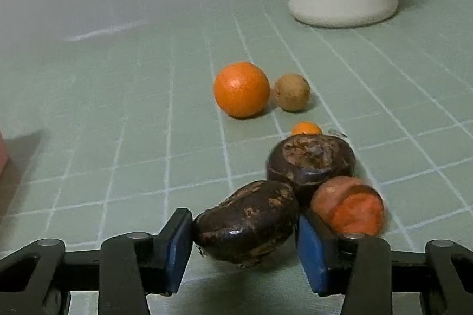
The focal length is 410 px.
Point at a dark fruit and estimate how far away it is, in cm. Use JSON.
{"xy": [256, 219], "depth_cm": 14.0}
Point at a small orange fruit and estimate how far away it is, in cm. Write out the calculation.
Position in the image: (240, 90)
Edges: (215, 99), (268, 81)
Apparent size = √((268 − 215)² + (99 − 81)²) = 56 px
Physical size ≈ 3.9 cm
Distance = focal length × physical size / apparent size = 410 × 3.9 / 56 = 28.6 cm
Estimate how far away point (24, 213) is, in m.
0.230
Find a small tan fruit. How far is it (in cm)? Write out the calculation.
Position in the image: (292, 92)
Edges: (272, 92), (310, 92)
Apparent size = 310 − 272 = 38 px
Physical size ≈ 2.6 cm
Distance = focal length × physical size / apparent size = 410 × 2.6 / 38 = 28.1 cm
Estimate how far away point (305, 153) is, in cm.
19.6
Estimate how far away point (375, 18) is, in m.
0.414
